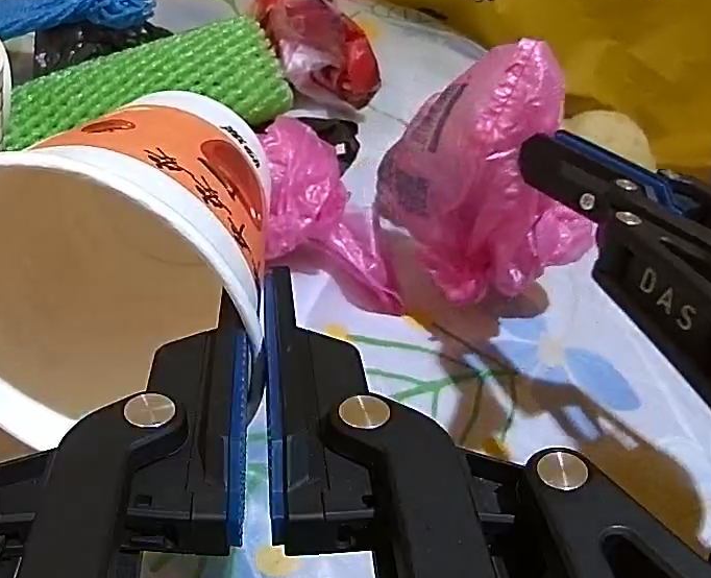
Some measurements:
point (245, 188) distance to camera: 5.1 inches.
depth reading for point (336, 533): 3.0 inches.
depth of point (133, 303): 5.2 inches.
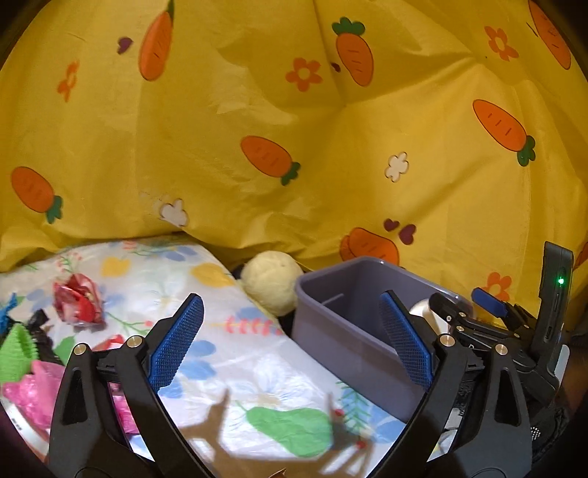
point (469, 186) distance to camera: 13.2 inches.
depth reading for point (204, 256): 15.8 inches.
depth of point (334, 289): 13.5 inches.
